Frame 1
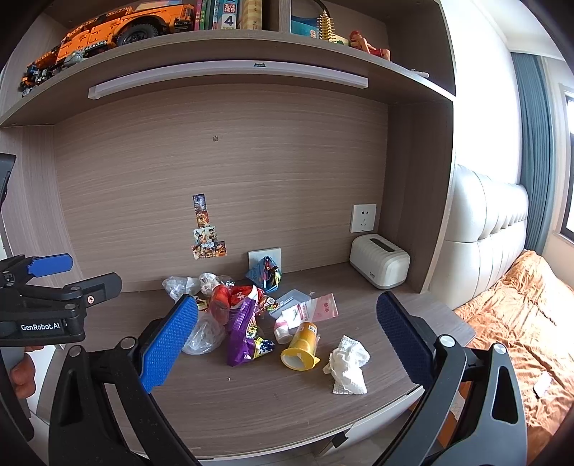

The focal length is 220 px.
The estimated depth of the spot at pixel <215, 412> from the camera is 245 mm.
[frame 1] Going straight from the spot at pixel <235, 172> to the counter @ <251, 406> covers 463 mm.
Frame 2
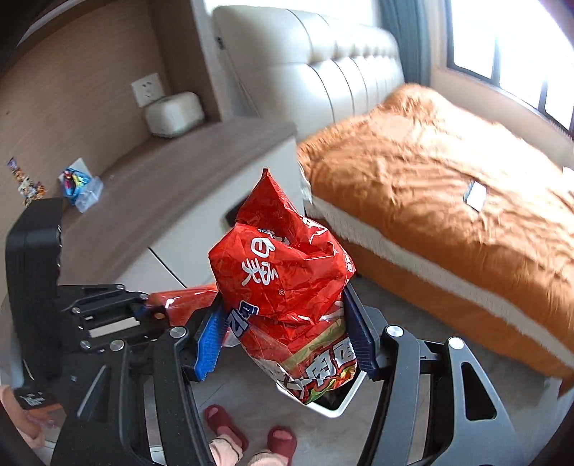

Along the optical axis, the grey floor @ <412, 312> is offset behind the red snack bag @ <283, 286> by 757 mm.
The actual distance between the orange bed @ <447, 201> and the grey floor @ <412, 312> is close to 543 mm.
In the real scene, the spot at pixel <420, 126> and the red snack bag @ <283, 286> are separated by 1262 mm, point to point.
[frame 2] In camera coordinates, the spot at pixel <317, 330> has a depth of 93 mm.
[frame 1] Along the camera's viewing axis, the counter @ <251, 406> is 264 mm out.
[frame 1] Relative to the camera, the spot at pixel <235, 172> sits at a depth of 477 mm.
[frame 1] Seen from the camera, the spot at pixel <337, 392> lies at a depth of 285 mm.
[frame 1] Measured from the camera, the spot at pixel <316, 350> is 374 mm away.
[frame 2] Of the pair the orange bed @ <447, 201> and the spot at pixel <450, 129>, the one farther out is the spot at pixel <450, 129>.
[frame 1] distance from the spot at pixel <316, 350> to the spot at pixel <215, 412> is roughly 217 mm
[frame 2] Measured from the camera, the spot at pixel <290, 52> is 541 mm away.
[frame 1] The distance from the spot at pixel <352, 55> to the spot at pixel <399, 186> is 410 mm.
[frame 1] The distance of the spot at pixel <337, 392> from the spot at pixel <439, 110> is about 616 mm.
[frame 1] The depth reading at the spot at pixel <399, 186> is 554 mm.
